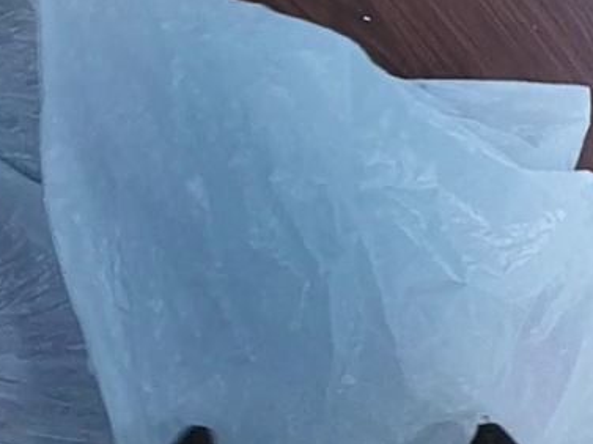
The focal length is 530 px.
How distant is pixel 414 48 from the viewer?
286 mm

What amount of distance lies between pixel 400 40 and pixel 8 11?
20.7 cm

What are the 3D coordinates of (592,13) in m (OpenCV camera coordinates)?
(0.264, -0.183, 0.399)

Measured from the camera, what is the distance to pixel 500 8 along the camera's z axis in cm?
33.1

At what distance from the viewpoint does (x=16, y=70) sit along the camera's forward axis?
0.154 m

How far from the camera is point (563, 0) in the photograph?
0.377m

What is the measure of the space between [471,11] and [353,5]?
0.098 m

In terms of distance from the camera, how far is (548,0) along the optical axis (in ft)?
1.192

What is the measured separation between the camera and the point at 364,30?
269 mm

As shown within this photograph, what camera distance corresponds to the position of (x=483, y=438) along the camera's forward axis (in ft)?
0.289

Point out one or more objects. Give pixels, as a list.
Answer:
- plastic bag (345, 189)

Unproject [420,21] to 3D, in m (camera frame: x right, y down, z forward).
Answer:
(0.072, -0.117, 0.291)

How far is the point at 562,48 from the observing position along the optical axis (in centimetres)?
36.3
